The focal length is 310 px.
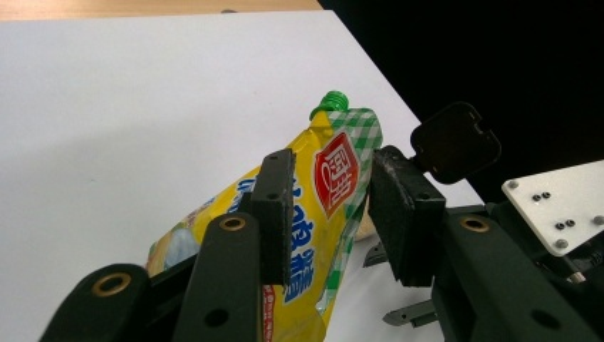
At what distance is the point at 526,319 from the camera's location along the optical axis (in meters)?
0.048

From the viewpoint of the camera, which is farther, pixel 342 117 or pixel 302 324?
pixel 342 117

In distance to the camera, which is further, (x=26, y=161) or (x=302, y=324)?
(x=26, y=161)

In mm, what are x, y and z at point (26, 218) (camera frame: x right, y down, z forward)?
(-187, 32, 208)

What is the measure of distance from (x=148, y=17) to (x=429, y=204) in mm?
385

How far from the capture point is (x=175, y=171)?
28.2 cm

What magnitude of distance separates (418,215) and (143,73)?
12.57 inches

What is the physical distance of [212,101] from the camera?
34.2 centimetres

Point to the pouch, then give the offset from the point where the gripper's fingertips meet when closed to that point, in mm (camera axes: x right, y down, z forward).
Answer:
(306, 220), offset (-8, 21, 32)

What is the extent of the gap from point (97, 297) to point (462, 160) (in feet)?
1.111

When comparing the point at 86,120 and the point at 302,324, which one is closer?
the point at 302,324

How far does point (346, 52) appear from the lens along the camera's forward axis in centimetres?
55.3

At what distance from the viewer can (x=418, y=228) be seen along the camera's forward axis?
78 mm

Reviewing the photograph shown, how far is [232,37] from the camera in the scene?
0.408 metres

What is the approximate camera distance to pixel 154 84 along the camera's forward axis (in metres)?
0.311

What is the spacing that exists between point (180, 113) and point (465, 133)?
0.292 meters

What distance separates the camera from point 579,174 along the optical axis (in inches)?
8.54

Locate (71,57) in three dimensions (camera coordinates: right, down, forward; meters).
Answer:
(-0.208, -0.102, 0.277)
